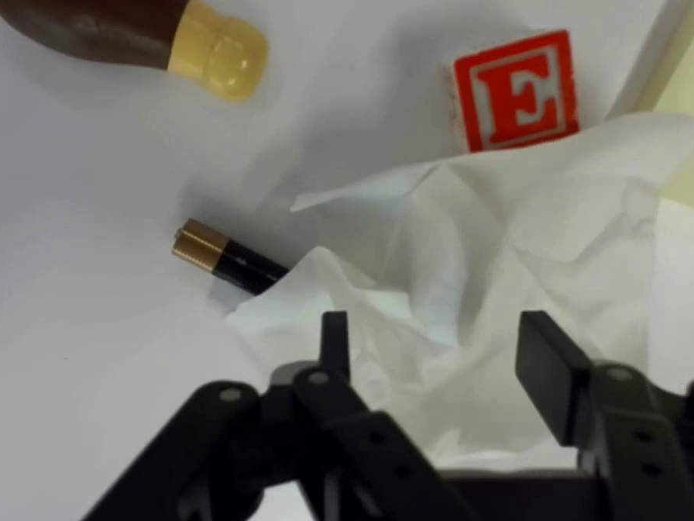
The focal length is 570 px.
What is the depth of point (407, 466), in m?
0.089
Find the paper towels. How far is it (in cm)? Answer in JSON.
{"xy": [485, 267], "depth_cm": 17.0}
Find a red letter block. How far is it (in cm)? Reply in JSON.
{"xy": [517, 91], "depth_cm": 15.0}
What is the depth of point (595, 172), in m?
0.157
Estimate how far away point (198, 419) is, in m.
0.108
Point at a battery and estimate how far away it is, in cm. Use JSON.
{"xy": [230, 257], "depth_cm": 19.4}
